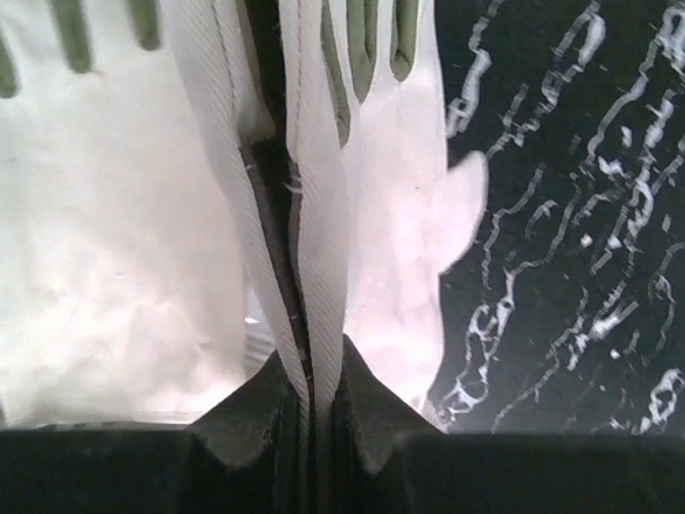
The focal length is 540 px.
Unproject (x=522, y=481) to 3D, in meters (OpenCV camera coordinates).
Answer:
(0.011, 0.013, 0.032)

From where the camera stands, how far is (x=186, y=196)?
245mm

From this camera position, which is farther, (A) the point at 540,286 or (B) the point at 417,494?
(A) the point at 540,286

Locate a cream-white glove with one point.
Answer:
(386, 216)

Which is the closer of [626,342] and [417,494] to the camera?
[417,494]

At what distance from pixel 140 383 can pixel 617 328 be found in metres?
0.315

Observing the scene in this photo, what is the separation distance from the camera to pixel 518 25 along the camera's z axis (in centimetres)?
30.9

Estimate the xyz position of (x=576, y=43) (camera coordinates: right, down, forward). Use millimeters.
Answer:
(136, -124, 319)

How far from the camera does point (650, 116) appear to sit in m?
0.342

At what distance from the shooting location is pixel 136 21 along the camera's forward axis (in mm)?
227

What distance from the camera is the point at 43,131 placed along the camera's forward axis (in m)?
0.231

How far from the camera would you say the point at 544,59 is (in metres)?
0.317

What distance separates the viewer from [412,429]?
7.9 centimetres

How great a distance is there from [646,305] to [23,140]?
390mm

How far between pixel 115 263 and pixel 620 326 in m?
0.330

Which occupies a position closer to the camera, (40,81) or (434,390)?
(40,81)

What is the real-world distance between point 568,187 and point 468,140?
75 millimetres

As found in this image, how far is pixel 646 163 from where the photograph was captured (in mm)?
349
